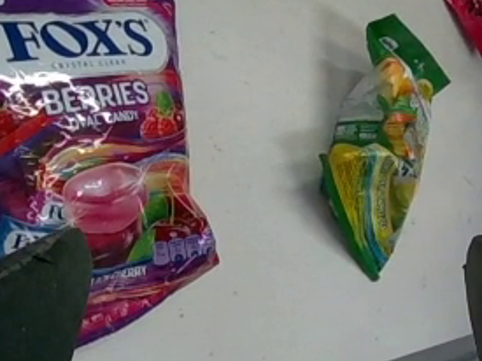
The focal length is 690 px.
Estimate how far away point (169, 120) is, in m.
0.34
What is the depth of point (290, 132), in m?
0.45
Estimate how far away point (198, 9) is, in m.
0.40
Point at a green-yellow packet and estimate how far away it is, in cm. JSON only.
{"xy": [372, 162], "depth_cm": 43.8}
